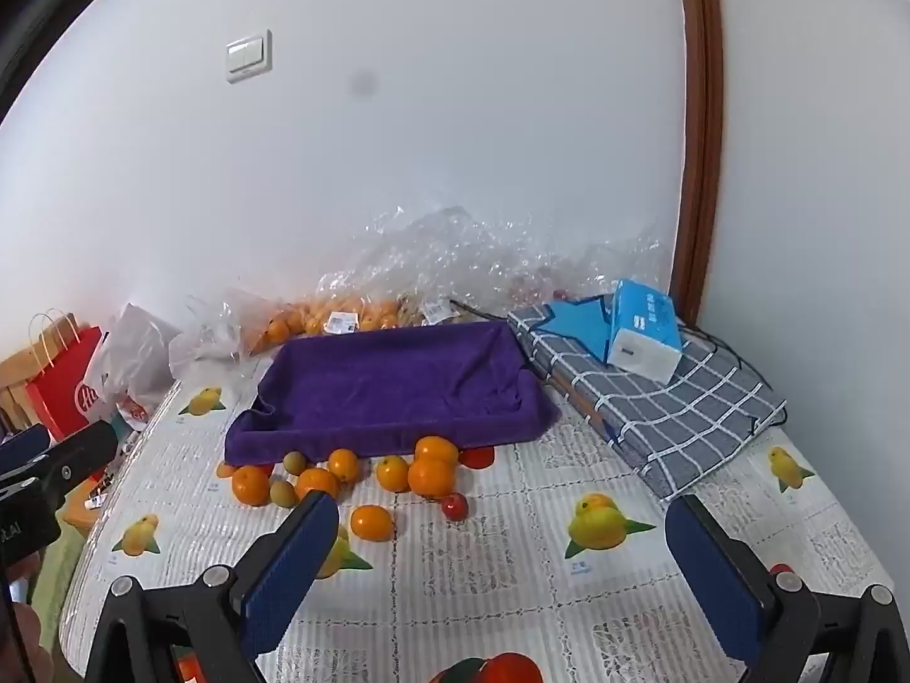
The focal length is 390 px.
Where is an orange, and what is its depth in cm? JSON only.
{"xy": [431, 477], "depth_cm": 32.9}
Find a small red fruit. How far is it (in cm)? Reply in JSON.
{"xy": [453, 506], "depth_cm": 32.4}
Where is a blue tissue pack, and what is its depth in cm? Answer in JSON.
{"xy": [646, 346], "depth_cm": 44.5}
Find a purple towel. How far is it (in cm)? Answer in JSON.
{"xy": [375, 391], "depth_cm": 47.1}
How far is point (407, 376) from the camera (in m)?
0.494
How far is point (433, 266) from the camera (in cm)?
61.6
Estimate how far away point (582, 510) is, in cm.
33.7
